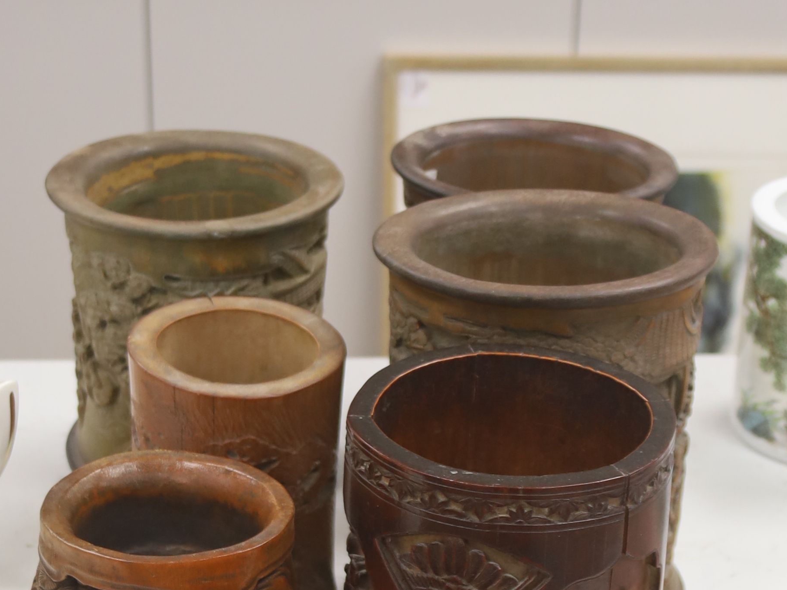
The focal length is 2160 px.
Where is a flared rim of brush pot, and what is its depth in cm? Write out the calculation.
Position in the image: (550, 216)
Opposite edges: (373, 239), (714, 249)
Size in the image = √((714 − 373)² + (249 − 239)²) = 341 px
Actual size ≈ 14.0 cm
Depth = focal length × actual size ÷ size in the image = 2160 × 14.0 ÷ 341 = 88.7 cm
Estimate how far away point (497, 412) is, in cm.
84.6
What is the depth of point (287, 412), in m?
0.831
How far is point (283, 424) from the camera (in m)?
0.833
